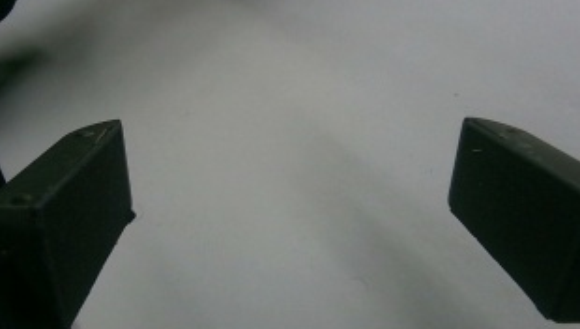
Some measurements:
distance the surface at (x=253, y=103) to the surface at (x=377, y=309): 11 centimeters
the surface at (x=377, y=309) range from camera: 14 centimeters
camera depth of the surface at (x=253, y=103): 20 centimeters
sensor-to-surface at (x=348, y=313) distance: 14 centimeters
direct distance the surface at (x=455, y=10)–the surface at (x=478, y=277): 12 centimeters
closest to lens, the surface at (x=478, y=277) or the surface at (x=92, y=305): the surface at (x=478, y=277)
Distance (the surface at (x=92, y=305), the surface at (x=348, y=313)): 11 centimeters
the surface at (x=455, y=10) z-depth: 19 centimeters
